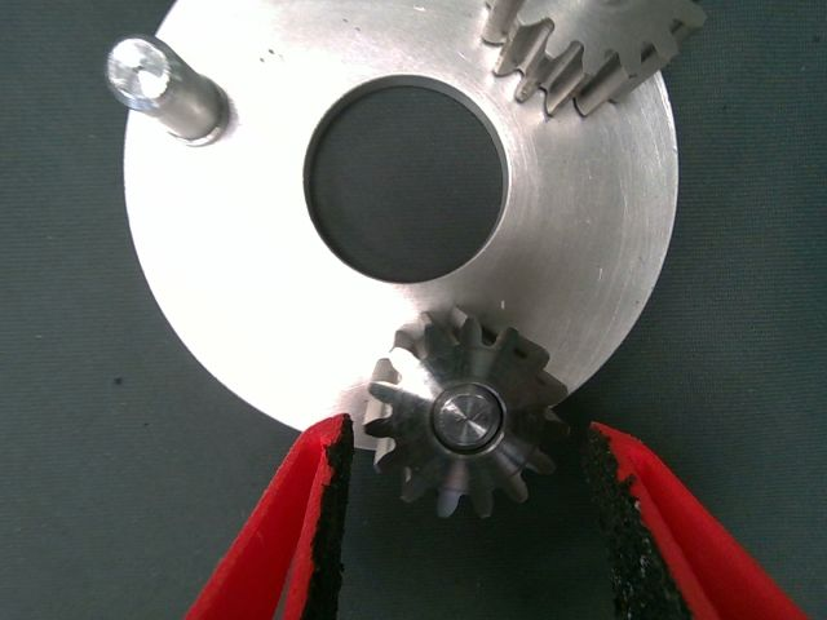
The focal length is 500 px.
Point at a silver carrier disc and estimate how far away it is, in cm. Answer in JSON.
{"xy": [291, 328], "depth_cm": 12.3}
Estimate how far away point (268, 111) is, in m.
0.117
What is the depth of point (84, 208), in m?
0.125
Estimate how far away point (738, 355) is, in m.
0.135
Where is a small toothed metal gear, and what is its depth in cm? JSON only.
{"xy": [463, 399], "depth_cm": 9.2}
